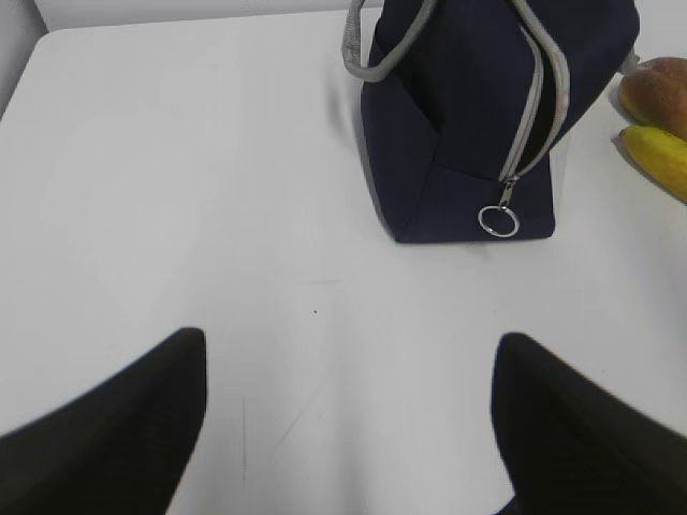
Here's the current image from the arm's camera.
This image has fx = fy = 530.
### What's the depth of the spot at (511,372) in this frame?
109 millimeters

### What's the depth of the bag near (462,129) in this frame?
354 millimeters

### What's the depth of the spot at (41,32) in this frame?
710 millimeters

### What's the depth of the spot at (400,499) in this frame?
319 millimeters

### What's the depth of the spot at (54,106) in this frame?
592 millimeters

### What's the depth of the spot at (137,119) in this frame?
572 millimeters

